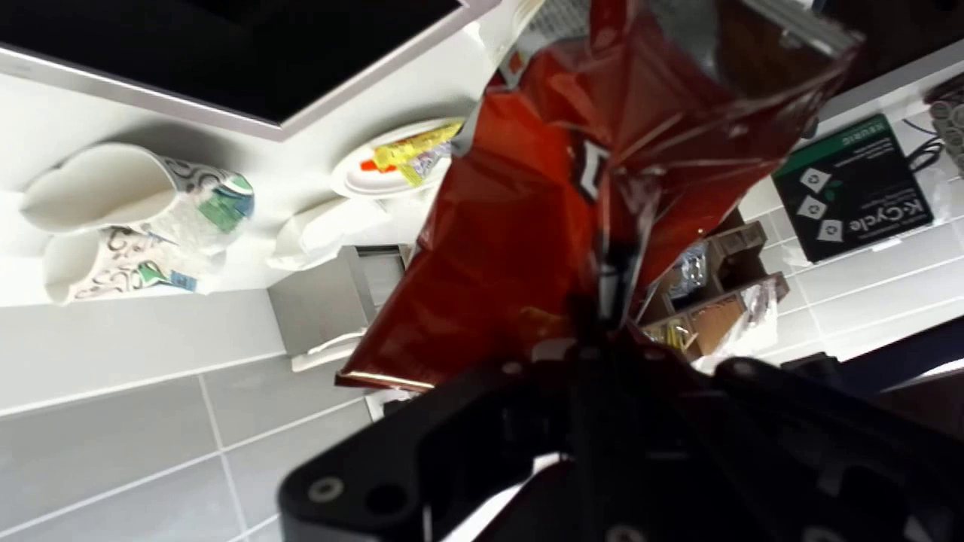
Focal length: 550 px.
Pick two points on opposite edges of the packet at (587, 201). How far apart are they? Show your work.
Physical size ≈ 6.5 cm
Edges: (471, 115), (672, 264)
Size in the image = √((672 − 471)² + (264 − 115)²) = 250 px
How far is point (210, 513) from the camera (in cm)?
65.7
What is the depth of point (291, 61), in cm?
32.2
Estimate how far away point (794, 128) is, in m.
0.119
